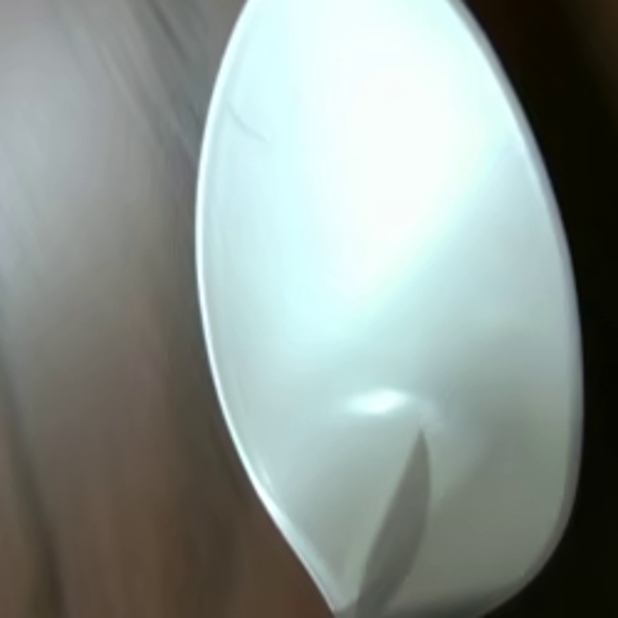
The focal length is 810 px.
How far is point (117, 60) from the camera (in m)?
0.072
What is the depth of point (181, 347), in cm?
8.7
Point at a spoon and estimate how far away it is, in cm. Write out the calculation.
Location: (391, 322)
Edges: (226, 416), (576, 329)
Size in pixels = sqrt((576 - 226)**2 + (416 - 329)**2) = 361 px
True size ~ 3.8 cm
Depth = focal length * true size / size in pixels = 810 * 3.8 / 361 = 8.5 cm
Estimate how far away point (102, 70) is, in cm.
7.2
